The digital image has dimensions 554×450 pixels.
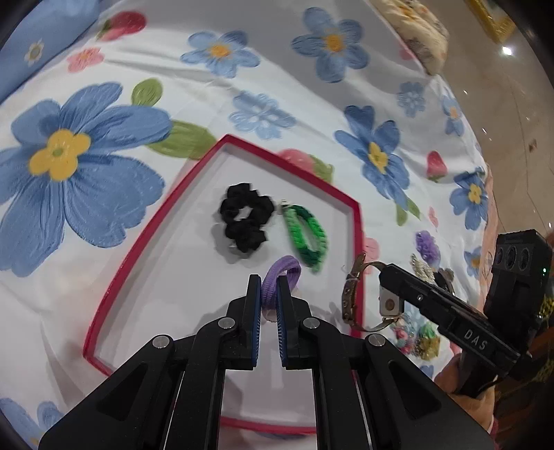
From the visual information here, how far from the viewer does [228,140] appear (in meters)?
0.264

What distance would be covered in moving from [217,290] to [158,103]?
0.854 feet

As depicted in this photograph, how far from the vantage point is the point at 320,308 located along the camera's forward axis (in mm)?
206

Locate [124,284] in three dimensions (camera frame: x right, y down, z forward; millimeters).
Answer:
(-113, 45, 137)

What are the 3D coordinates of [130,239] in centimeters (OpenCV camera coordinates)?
(-11.7, 1.0, 15.6)

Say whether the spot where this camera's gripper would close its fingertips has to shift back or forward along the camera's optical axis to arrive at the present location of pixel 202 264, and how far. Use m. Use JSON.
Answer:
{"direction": "forward", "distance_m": 0.049}

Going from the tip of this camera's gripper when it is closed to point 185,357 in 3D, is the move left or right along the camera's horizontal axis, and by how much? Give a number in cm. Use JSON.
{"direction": "left", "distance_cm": 3.0}

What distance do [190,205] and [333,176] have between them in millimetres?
231

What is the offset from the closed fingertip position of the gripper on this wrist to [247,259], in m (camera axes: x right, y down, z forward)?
(-0.018, -0.005, 0.071)

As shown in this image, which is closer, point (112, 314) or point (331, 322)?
point (112, 314)

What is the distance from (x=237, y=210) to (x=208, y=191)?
44 millimetres

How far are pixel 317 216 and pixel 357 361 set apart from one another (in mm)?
223

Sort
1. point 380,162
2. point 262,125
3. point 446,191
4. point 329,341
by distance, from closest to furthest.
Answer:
point 329,341 < point 262,125 < point 380,162 < point 446,191

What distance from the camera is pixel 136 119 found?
0.206 metres

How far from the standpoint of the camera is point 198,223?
0.197 metres

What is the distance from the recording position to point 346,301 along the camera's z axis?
0.464 ft

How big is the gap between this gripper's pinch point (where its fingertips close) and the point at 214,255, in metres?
0.075

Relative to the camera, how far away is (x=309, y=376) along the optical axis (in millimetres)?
160

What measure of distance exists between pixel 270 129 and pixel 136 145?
0.697 feet

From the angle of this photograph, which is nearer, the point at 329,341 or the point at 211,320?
the point at 329,341

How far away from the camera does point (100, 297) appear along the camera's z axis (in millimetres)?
120

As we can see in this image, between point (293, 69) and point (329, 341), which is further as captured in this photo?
point (293, 69)

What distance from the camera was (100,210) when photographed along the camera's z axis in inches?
5.84

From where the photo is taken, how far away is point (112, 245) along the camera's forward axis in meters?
0.143

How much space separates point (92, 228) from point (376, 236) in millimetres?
371

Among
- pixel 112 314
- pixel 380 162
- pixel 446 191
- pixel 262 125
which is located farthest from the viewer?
pixel 446 191

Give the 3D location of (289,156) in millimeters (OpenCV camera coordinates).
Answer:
(34, -108, 310)
